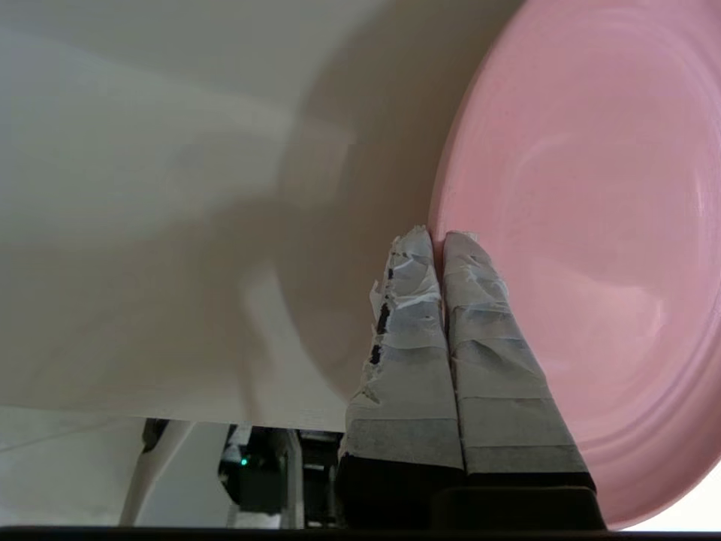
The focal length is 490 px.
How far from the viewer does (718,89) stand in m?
0.189

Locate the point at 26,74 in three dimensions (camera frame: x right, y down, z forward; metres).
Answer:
(-0.090, -0.053, 0.140)

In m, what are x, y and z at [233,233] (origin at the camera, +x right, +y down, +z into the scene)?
(-0.041, -0.012, 0.162)

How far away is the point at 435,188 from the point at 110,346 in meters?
0.113

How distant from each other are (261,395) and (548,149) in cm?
13.7

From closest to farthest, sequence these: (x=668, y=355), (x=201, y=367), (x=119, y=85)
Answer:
(x=119, y=85), (x=201, y=367), (x=668, y=355)

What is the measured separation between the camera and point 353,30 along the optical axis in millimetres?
159

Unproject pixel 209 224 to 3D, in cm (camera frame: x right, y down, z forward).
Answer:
(-4.8, -1.5, 16.0)

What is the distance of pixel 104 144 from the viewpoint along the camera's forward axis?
0.485 ft

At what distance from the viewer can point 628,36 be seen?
0.570 ft

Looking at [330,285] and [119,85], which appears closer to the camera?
[119,85]

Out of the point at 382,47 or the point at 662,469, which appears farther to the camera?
the point at 662,469

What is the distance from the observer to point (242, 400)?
174 millimetres

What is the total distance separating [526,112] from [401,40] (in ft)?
0.162

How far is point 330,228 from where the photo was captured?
170 mm

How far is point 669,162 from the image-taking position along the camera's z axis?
19.2 centimetres

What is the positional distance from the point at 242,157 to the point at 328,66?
4.0cm

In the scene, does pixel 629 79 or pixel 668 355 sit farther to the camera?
pixel 668 355

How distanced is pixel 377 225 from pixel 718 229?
0.154 meters

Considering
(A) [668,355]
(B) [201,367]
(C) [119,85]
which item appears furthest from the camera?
(A) [668,355]

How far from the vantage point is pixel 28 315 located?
0.152 metres

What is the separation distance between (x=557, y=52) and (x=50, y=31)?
154 millimetres

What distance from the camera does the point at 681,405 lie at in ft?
0.670
